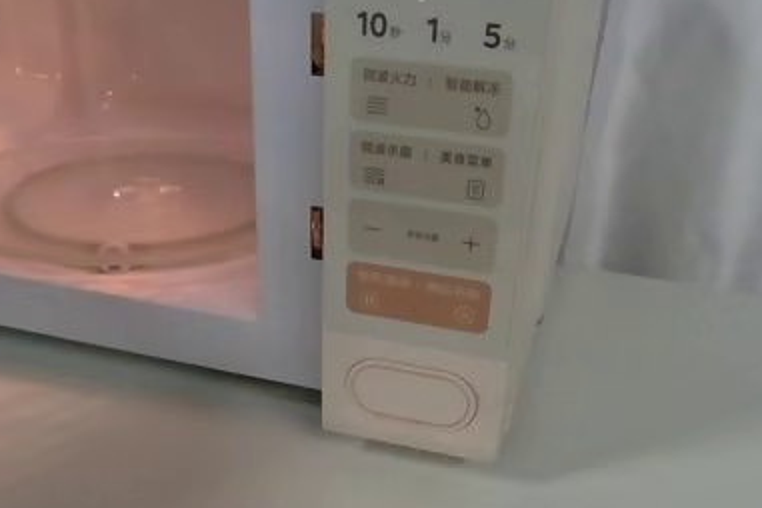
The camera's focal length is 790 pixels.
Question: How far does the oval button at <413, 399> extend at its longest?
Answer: Roughly 5.7 centimetres at its longest.

